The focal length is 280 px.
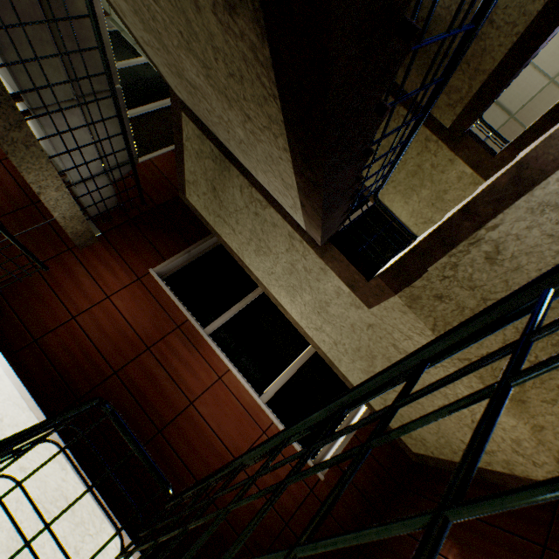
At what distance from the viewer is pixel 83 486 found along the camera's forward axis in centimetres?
313

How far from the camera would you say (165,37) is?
1.65m

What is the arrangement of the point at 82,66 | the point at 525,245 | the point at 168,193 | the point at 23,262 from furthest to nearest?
the point at 168,193, the point at 23,262, the point at 82,66, the point at 525,245

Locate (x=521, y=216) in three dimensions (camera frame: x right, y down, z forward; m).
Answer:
(1.82, -0.48, 2.10)

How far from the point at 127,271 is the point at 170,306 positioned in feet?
2.93

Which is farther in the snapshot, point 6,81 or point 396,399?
point 6,81

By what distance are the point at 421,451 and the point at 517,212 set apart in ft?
11.7

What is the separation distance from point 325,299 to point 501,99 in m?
8.78

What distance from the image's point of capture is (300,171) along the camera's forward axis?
4.67 feet

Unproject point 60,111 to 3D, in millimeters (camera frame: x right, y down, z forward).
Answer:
(-2307, -1773, 2947)

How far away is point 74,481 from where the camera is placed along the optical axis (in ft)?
10.0

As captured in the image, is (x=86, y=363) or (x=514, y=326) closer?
(x=514, y=326)

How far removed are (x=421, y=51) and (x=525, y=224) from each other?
3.35 metres

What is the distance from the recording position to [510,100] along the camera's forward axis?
7.68 m

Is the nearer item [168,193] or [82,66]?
[82,66]

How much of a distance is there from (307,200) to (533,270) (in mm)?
1858

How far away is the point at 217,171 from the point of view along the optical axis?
373cm

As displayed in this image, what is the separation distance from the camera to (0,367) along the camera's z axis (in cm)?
334

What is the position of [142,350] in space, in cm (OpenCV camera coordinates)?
(-197, 103, 404)

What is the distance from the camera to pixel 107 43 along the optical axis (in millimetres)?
2867

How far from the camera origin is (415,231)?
20.0 feet

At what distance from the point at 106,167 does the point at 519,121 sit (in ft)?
33.9

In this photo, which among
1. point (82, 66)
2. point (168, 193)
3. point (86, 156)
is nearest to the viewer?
point (82, 66)
